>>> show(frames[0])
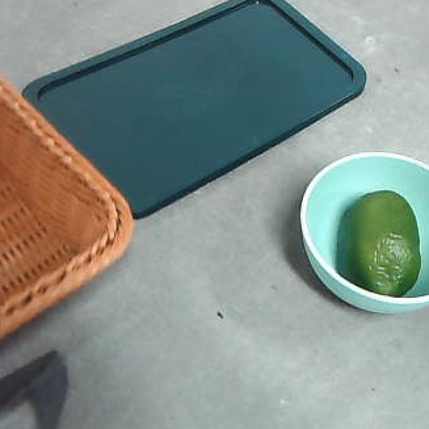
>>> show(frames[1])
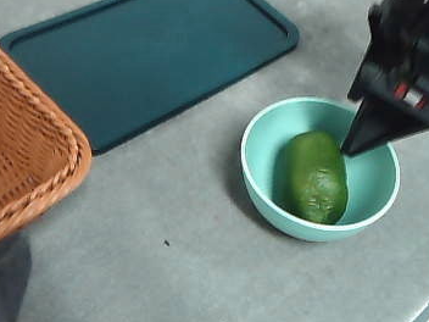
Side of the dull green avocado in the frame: right.
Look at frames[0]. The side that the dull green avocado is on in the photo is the right.
